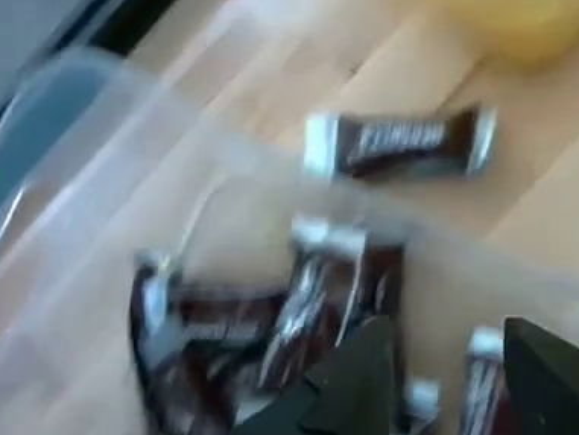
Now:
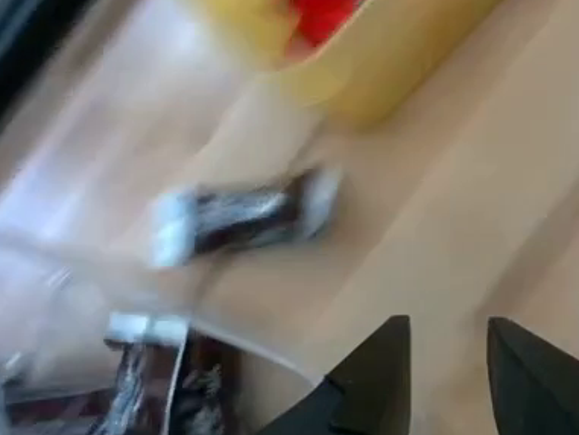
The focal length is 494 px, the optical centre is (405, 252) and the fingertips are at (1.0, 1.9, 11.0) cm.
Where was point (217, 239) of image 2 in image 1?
[377, 163]
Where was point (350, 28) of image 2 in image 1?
out of view
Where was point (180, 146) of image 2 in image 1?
[331, 71]
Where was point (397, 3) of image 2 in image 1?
out of view
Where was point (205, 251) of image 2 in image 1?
[358, 174]
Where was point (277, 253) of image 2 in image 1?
[432, 184]
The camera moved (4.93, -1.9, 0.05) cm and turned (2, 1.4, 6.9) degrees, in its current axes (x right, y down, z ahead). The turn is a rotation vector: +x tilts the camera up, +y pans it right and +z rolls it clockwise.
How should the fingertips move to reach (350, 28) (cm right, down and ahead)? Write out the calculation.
Same point in image 1: out of view, so can't triangulate
Estimated depth ≈ 12.9 cm
Right of the camera = (x - centre x) × depth / focal length = (350 - 405) × 12.9 / 494 = -1.4 cm
Down from the camera = (y - centre y) × depth / focal length = (28 - 252) × 12.9 / 494 = -5.8 cm
From the fingertips = (right, down, depth) - fingertips = (-1.4, -5.8, 12.9) - (1.0, 1.9, 11.0) = (-2.4, -7.7, 1.9) cm
Would the fingertips close on that exact spot? no
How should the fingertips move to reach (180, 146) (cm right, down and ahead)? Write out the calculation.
Same point in image 1: (331, 71)
Lens distortion: small
With the camera's turn undone = (331, 71) rotated by (-2, -1.4, -6.9) degrees = (300, 100)
Parallax in x = 300 - 180 = 120 px
Pixels from centre = 300 - 405 = -105 px
Depth = (focal length × move right - pixels from centre × move ahead) / parallax = (494 × 4.93 - (-105) × 0.05) / 120 = (2435.42 - (-5.25)) / 120 = 2440.67 / 120 = 20.3 cm
Right of the camera = (x - centre x) × depth / focal length = (180 - 405) × 20.3 / 494 = -9.2 cm
Down from the camera = (y - centre y) × depth / focal length = (146 - 252) × 20.3 / 494 = -4.4 cm
From the fingertips = (right, down, depth) - fingertips = (-9.2, -4.4, 20.3) - (1.0, 1.9, 11.0) = (-10.2, -6.3, 9.3) cm
Would the fingertips close on that exact spot? no
